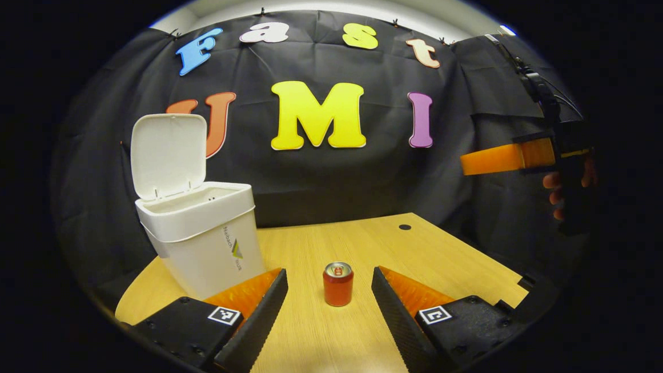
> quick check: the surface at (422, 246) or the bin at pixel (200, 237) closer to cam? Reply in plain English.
The bin at pixel (200, 237) is in front.
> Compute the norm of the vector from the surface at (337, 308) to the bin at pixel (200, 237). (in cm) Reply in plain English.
Best guess: 29.2 cm.
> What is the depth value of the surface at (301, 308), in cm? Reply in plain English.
Estimated at 28.8 cm.
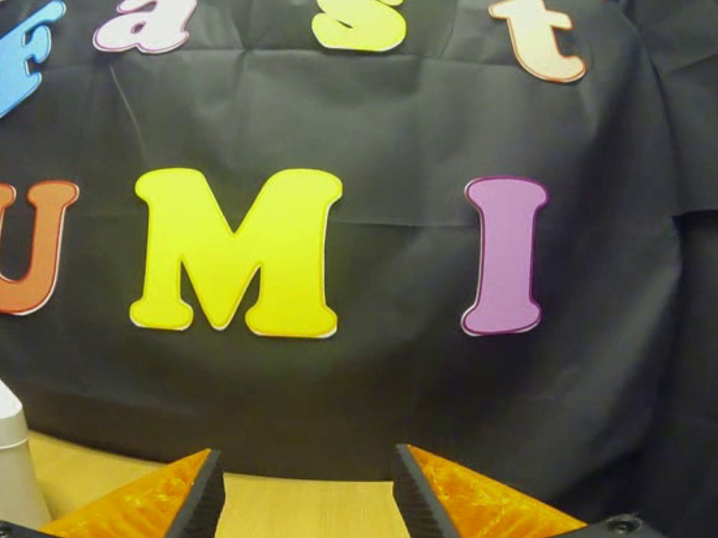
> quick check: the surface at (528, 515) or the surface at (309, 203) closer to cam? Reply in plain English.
The surface at (528, 515) is in front.
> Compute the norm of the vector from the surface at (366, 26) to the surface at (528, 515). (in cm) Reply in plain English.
Best guess: 90.9 cm.
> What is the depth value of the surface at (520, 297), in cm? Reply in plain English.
Estimated at 65.4 cm.
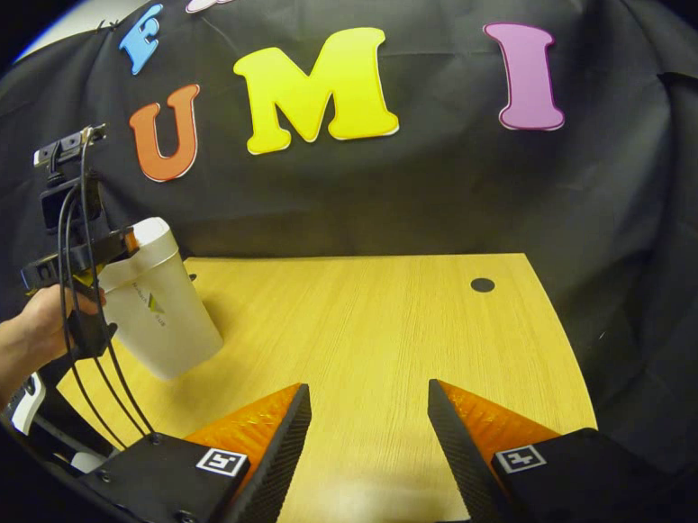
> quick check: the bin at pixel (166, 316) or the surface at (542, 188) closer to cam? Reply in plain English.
The bin at pixel (166, 316) is in front.
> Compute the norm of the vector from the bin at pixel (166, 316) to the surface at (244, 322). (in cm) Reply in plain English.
Best guess: 19.3 cm.
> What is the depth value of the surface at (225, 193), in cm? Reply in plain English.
Estimated at 68.0 cm.
